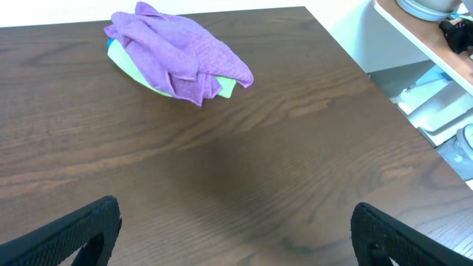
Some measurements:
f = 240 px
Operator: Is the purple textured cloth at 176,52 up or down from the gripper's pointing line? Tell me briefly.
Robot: Move the gripper up.
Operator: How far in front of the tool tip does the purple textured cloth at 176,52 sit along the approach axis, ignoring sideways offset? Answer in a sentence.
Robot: In the pointing direction, the distance still to close between the jaws and the purple textured cloth at 176,52 is 31.5 cm.
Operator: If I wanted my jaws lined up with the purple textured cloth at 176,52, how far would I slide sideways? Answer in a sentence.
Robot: Seen from the wrist camera, the purple textured cloth at 176,52 is offset from the fingertips by 9.2 cm to the left.
